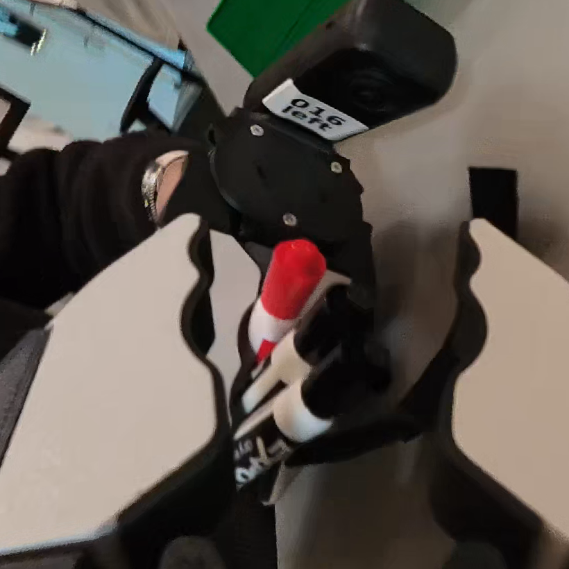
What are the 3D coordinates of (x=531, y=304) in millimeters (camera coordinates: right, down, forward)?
(45, 3, 96)

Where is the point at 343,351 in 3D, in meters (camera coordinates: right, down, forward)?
(0.017, 0.018, 0.151)

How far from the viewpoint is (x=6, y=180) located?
1.486 ft

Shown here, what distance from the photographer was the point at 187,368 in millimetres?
87

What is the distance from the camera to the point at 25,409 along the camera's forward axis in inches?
3.22

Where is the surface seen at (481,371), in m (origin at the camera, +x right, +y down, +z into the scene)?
(0.031, 0.013, 0.083)

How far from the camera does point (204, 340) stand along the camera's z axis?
0.110 meters

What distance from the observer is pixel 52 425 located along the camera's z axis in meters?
0.080

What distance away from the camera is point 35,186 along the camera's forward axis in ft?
1.485

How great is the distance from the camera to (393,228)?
0.287 meters

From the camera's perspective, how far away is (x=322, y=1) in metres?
0.380

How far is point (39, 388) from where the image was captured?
85mm
